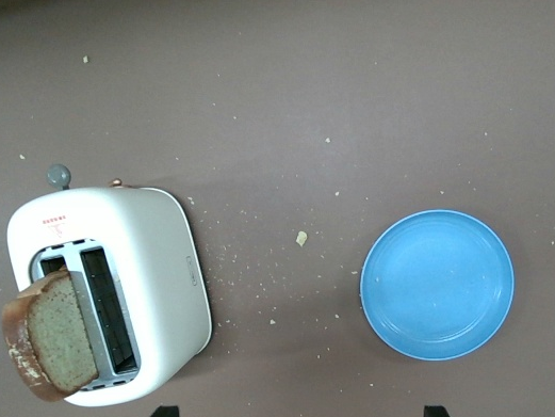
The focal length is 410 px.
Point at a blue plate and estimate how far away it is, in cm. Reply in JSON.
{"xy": [438, 283], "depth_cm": 55.0}
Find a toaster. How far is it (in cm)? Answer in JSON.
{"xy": [120, 238], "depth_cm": 39.8}
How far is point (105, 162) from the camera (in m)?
0.546
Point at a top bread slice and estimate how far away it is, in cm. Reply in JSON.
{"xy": [43, 323], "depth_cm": 35.4}
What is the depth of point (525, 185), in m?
0.536
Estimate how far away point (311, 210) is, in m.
0.547
